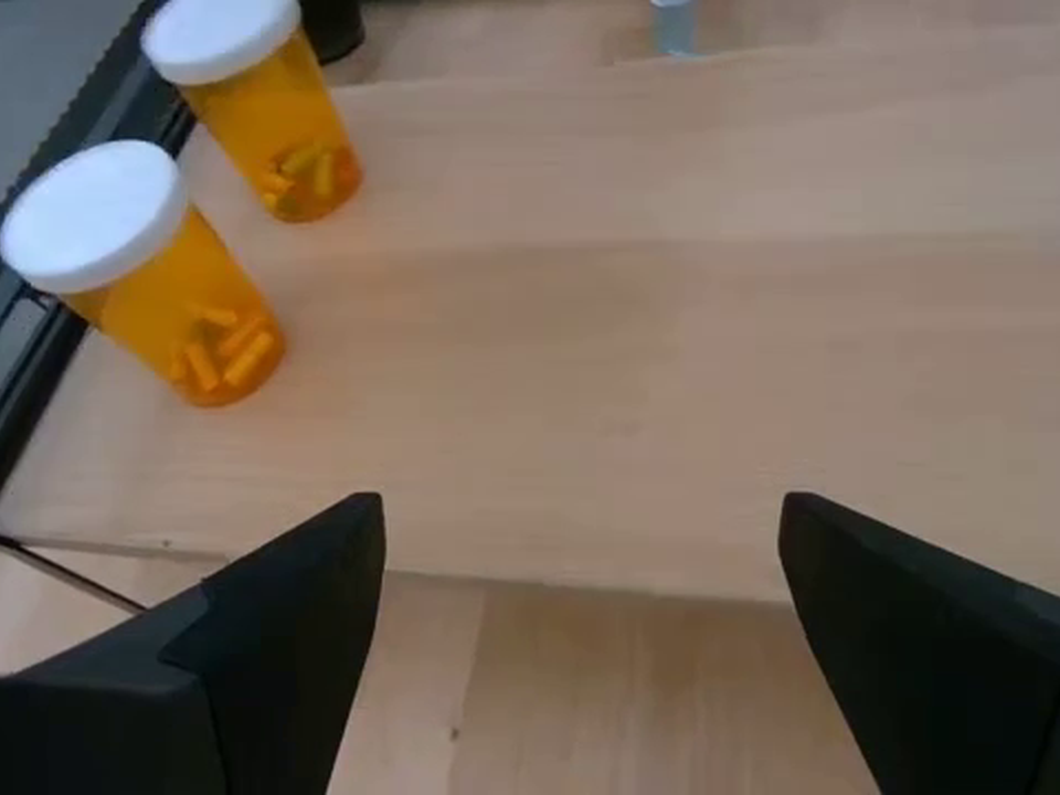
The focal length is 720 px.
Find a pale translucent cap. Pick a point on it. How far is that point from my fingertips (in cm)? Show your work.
Where the fingertips would meet: pixel (580, 530), depth ≈ 11.0 cm
Pale translucent cap: pixel (93, 219), depth ≈ 17.1 cm
Forward = object depth − fingertip depth = 17.1 − 11.0 = 6.1 cm
Right of the fingertips ≈ -11.1 cm
Down from the fingertips ≈ -6.4 cm
Total distance = √(forward² + right² + down²) = √(6.1² + (-11.1)² + (-6.4)²) = 14.2 cm
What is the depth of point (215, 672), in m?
0.06
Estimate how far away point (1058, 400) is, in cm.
17.0
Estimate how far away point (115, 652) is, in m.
0.06
